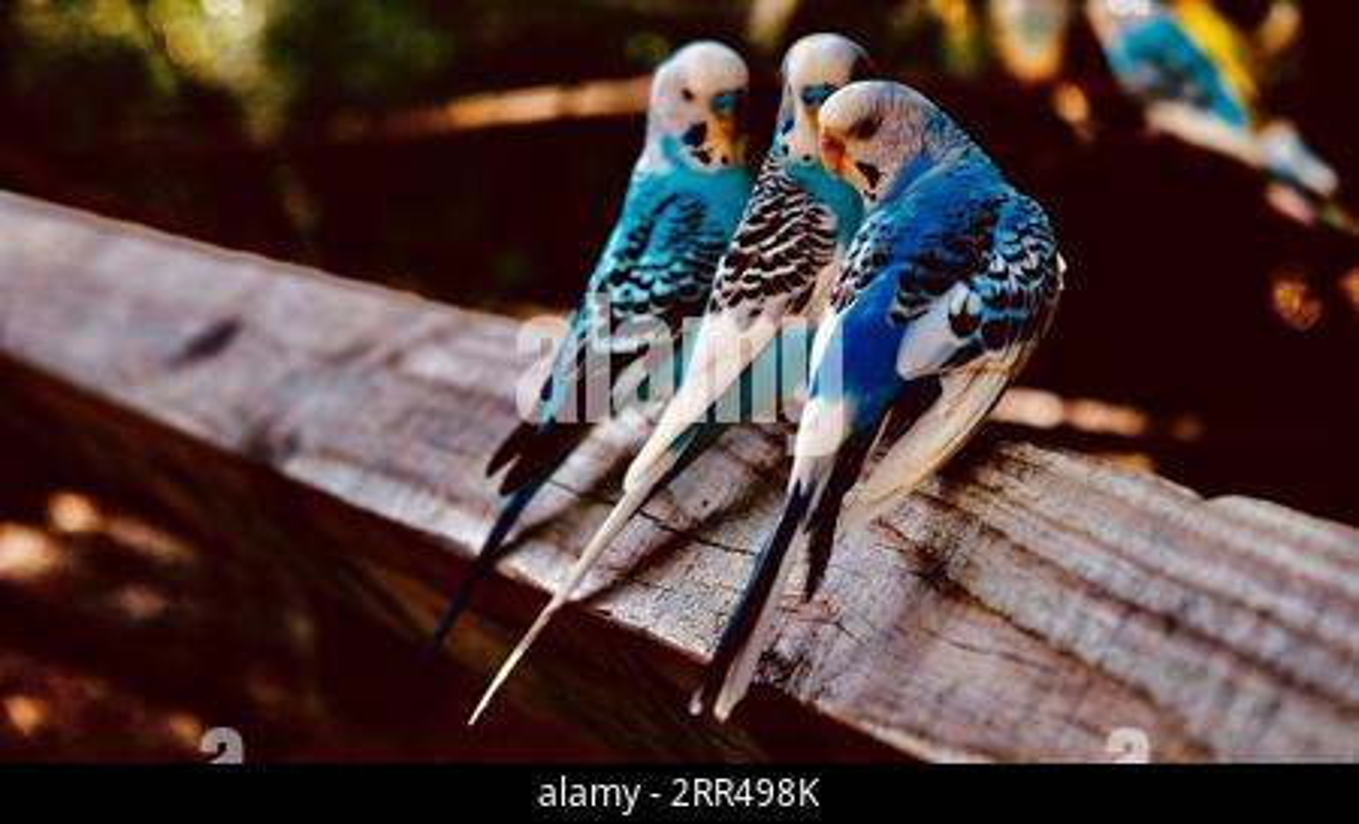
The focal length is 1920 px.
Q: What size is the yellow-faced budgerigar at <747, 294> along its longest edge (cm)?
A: 17.0 cm.
